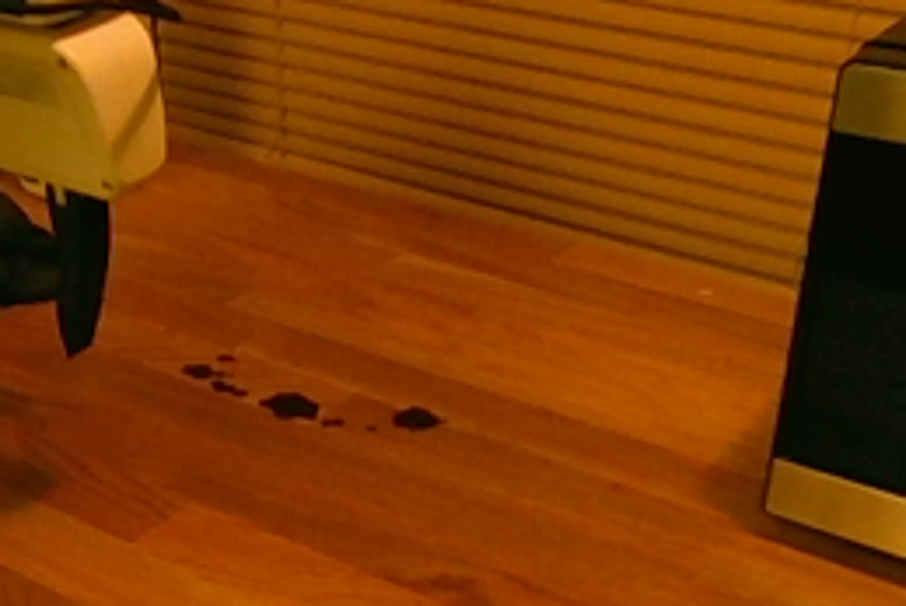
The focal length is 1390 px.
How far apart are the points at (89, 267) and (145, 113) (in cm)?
9.3
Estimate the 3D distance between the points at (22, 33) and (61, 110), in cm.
3.6
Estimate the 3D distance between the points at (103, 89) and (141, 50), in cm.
2.9
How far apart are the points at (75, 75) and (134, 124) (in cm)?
3.4
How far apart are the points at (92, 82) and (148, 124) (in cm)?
3.6
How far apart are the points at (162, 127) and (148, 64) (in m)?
0.028
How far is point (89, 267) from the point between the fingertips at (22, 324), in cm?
7.1
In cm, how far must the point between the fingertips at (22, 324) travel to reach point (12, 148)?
11.4
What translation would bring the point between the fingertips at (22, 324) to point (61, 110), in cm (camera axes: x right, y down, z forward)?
4.4, -8.0, -11.8
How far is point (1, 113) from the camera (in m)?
0.619
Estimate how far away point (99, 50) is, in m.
0.575
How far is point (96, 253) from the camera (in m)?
0.662
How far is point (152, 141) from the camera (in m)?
0.606
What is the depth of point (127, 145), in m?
0.595
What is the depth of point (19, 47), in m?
0.584
